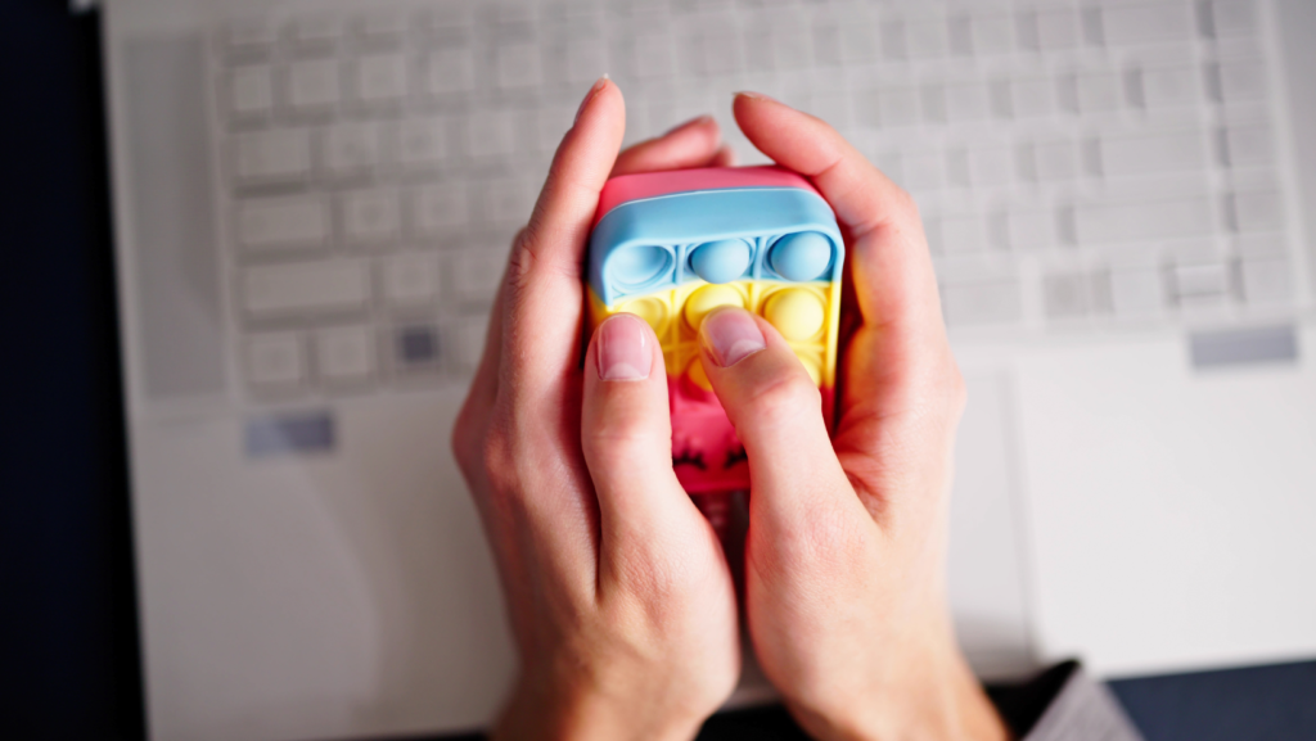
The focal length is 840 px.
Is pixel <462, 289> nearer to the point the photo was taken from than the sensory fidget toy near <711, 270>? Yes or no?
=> no
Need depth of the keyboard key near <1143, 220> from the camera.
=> 26.7 cm, roughly.
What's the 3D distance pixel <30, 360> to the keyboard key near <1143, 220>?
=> They're about 37.8 cm apart.
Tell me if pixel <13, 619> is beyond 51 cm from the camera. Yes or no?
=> no
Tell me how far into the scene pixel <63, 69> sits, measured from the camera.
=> The camera is 29.3 cm from pixel <63, 69>.
